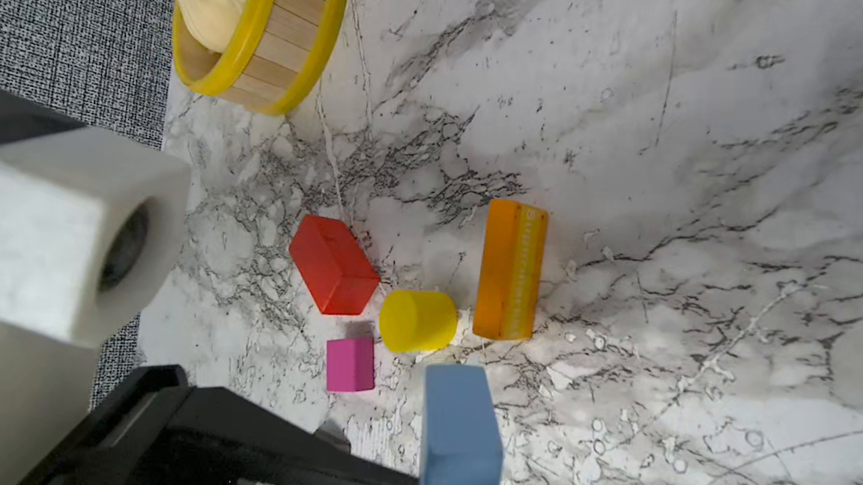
The longest visible dimension of the yellow cylinder seen at (417, 314) is 4.0 cm.
From the viewpoint of this photo, the pink cube is 30.3 cm away.
The pink cube seen at (353, 352) lies at a distance from the yellow cylinder seen at (417, 314) of about 7.6 cm.
Measured from the camera, the yellow cylinder seen at (417, 314) is 24.8 cm away.
